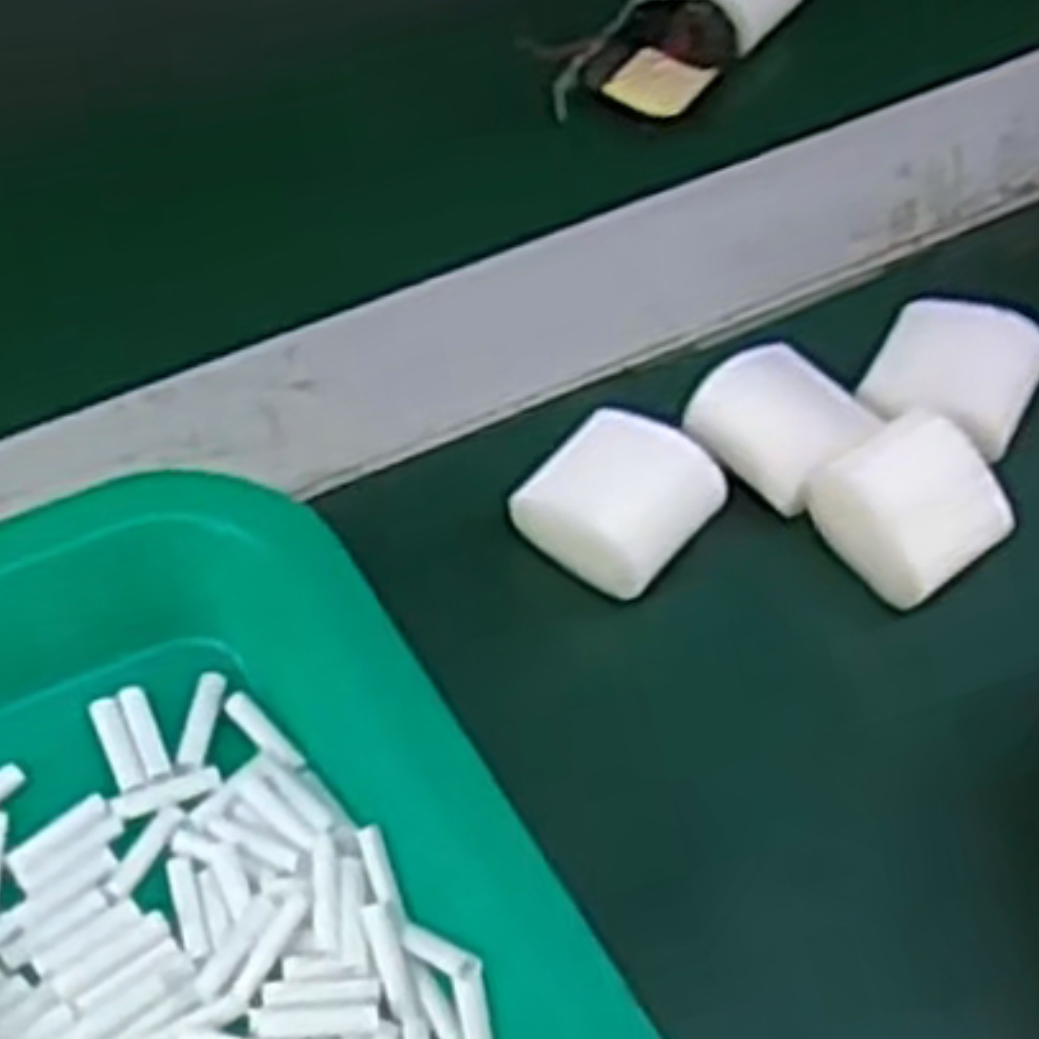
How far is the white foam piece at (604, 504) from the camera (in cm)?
39.9
